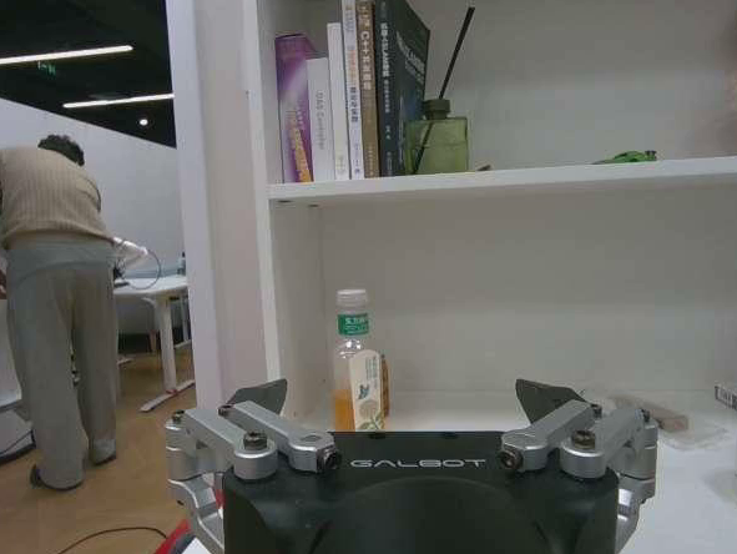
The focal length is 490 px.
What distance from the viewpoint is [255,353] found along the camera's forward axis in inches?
36.11

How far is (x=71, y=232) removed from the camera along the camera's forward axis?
2.258 m

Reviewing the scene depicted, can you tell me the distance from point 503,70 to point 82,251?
2169 millimetres

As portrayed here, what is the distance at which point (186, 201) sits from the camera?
903 millimetres

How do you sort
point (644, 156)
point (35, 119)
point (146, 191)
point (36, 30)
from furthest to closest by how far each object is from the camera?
point (36, 30) → point (146, 191) → point (35, 119) → point (644, 156)

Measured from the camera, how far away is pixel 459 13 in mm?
790

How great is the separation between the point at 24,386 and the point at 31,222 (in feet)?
2.297

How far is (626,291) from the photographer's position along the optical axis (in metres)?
0.790

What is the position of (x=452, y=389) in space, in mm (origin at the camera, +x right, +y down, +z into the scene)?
(146, 197, 853)

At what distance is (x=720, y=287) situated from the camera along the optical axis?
76.5 centimetres

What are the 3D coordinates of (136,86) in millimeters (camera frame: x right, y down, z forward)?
(-2692, -2211, 5710)

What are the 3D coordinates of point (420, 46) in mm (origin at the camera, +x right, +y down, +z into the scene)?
(82, -362, 767)

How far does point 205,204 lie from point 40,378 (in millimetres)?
1714

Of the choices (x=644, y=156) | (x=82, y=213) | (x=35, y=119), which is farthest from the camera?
(x=35, y=119)

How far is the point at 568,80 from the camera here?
773 mm

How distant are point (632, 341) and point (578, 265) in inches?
6.09

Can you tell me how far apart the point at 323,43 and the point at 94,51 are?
6.508 m

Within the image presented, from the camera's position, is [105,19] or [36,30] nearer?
[105,19]

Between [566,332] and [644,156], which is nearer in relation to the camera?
[644,156]

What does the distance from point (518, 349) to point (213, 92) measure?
2.305 feet

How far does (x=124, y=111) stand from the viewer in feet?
17.948

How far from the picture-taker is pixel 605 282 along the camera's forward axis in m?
0.795

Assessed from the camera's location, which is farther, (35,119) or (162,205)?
(162,205)
